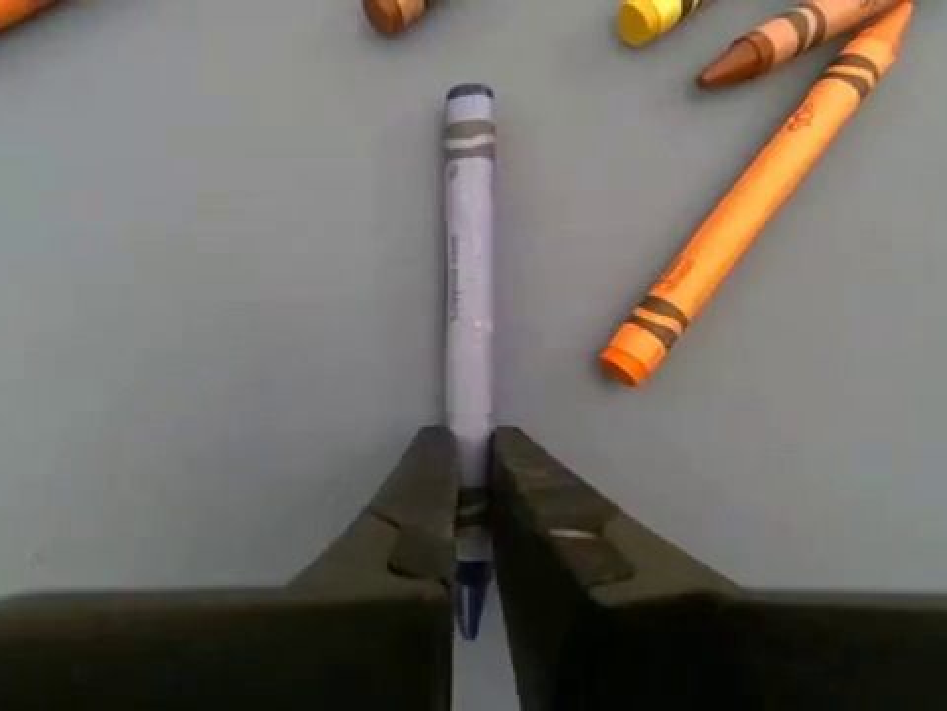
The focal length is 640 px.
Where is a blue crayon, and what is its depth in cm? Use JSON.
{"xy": [468, 259], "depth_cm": 10.5}
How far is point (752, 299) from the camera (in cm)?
11.4
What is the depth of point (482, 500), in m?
0.103
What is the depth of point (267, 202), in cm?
10.6
